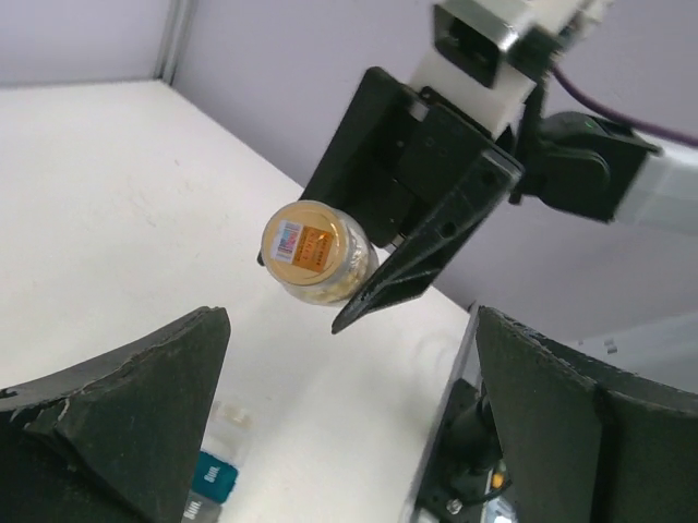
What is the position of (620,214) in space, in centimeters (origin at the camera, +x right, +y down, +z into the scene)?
(18.6, -3.6, 29.1)

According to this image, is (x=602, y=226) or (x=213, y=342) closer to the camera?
(x=213, y=342)

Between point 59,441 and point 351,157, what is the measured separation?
0.200 metres

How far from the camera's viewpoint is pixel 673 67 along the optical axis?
1.706 ft

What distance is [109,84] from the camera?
27.03 inches

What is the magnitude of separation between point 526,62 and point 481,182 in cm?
5.7

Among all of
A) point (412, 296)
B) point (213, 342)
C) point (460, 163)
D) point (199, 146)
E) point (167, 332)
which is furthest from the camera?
point (199, 146)

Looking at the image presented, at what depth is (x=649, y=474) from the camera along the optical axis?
62 mm

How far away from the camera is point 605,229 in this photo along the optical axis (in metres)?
0.629

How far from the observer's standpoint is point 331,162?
9.45 inches

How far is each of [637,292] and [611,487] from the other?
2.295 feet

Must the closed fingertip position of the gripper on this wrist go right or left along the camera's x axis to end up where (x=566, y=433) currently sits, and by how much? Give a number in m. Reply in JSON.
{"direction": "right", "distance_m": 0.044}

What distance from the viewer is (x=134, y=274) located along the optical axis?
17.73 inches

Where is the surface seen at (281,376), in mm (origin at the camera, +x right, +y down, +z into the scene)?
(-71, 116, 449)

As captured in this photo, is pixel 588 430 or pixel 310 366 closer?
pixel 588 430

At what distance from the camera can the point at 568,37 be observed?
195 millimetres

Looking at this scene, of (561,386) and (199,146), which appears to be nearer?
(561,386)

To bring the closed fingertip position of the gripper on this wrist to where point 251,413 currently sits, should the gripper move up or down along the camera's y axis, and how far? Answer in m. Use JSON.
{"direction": "down", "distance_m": 0.121}

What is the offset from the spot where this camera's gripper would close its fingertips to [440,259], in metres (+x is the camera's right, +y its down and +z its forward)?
(0.053, -0.022, 0.104)

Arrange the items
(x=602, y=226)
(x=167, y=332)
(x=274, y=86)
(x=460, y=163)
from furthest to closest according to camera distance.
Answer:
(x=274, y=86) → (x=602, y=226) → (x=460, y=163) → (x=167, y=332)

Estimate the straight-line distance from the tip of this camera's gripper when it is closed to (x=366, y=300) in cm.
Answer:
7.7

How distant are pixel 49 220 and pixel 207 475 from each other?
0.319 m

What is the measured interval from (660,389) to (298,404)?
39.0cm

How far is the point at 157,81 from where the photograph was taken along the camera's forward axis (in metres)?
0.769

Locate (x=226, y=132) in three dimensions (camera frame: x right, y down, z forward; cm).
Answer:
(-21.8, -23.7, 75.5)

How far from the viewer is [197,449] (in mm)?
123

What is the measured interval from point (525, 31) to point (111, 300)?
41.0 centimetres
